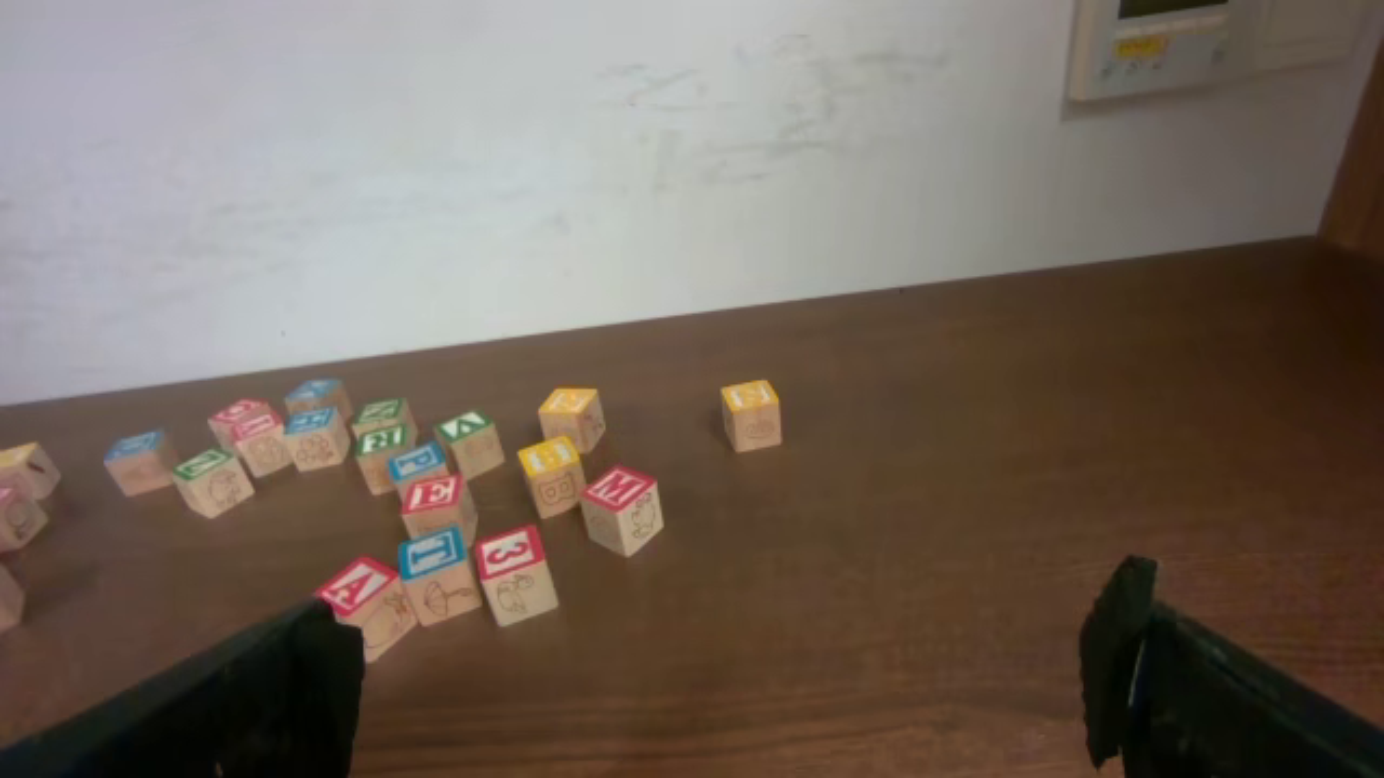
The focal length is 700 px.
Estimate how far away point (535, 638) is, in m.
0.324
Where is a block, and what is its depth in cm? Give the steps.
Location: (511, 562)
Edges: (501, 533), (527, 616)
Apparent size = √((527 - 501)² + (616 - 533)²) = 87 px
Actual size ≈ 4.1 cm
Distance from the camera = focal length × actual size / apparent size = 700 × 4.1 / 87 = 33.0 cm
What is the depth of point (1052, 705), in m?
0.264
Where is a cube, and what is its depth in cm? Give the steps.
Location: (440, 582)
Edges: (423, 536), (451, 615)
Apparent size = √((451 - 423)² + (615 - 536)²) = 84 px
Actual size ≈ 4.1 cm
Distance from the camera = focal length × actual size / apparent size = 700 × 4.1 / 84 = 34.2 cm
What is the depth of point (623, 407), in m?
0.503
